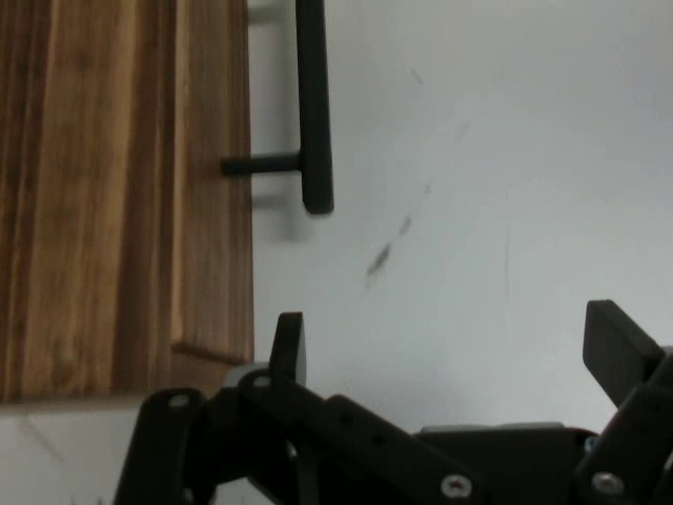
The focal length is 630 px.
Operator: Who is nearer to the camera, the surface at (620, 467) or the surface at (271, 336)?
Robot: The surface at (620, 467).
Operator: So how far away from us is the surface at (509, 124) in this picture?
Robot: ~14.7 in.
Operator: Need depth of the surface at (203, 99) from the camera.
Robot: ~11.6 in.
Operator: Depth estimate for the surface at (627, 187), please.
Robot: ~13.9 in.
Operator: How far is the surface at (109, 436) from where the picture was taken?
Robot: ~13.6 in.
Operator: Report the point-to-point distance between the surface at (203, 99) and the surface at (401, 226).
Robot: ~5.2 in.
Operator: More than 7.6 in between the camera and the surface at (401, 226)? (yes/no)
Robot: Yes.
